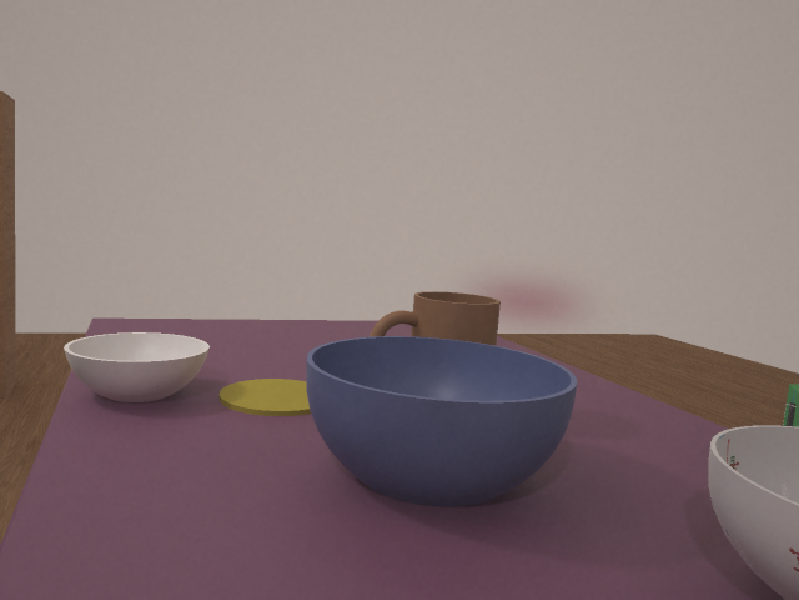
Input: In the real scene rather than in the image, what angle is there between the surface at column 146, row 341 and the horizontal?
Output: 73°
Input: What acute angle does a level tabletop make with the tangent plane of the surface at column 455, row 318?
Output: 90°
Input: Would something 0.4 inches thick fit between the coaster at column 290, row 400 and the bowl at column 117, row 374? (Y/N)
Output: Y
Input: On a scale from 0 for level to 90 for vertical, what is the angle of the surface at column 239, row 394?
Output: 0°
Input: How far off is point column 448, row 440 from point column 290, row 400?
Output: 8.7 inches
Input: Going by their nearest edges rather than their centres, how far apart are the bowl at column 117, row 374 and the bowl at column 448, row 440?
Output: 4.8 inches
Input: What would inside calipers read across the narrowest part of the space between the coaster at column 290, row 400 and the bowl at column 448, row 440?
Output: 2.5 inches
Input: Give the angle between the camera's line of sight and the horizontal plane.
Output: 8°
